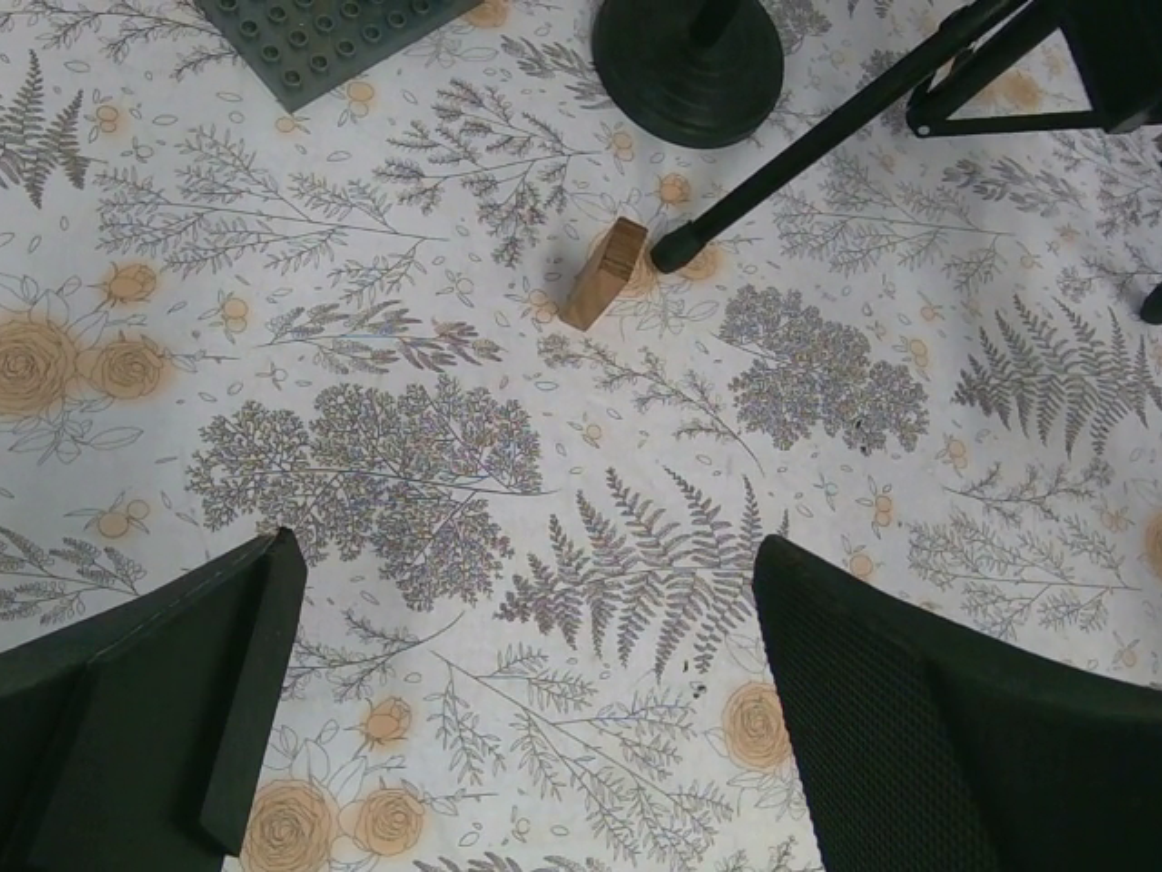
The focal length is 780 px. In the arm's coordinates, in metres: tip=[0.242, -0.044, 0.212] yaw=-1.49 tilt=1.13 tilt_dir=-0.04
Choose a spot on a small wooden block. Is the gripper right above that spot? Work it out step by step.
Small wooden block: pixel (607, 271)
Spot straight below the gripper: (413, 593)
Error right in the image ≈ 0.071 m
Error up in the image ≈ 0.133 m
Image right, in the arm's axes = (cos(yaw), sin(yaw)) = (cos(-1.49), sin(-1.49)) = (0.081, -0.997)
Image up, in the arm's axes = (-sin(yaw), cos(yaw)) = (0.997, 0.081)
Move = error right × image right + error up × image up = 0.071 × (0.081, -0.997) + 0.133 × (0.997, 0.081) = (0.138, -0.060) m
New position = tip + move = (0.242, -0.044) + (0.138, -0.060) = (0.380, -0.104) m
Distance to move = √(0.138² + (-0.060)²) = 0.150 m
Lined up (within 0.02 m)? 0.150 ≥ 0.02, so no
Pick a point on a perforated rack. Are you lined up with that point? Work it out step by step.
Perforated rack: pixel (307, 44)
Spot straight below the gripper: (413, 593)
Error right in the image ≈ -0.063 m
Error up in the image ≈ 0.262 m
Image right, in the arm's axes = (cos(yaw), sin(yaw)) = (cos(-1.49), sin(-1.49)) = (0.081, -0.997)
Image up, in the arm's axes = (-sin(yaw), cos(yaw)) = (0.997, 0.081)
Move = error right × image right + error up × image up = -0.063 × (0.081, -0.997) + 0.262 × (0.997, 0.081) = (0.256, 0.084) m
New position = tip + move = (0.242, -0.044) + (0.256, 0.084) = (0.498, 0.040) m
Distance to move = √(0.256² + 0.084²) = 0.269 m
Lined up (within 0.02 m)? 0.269 ≥ 0.02, so no
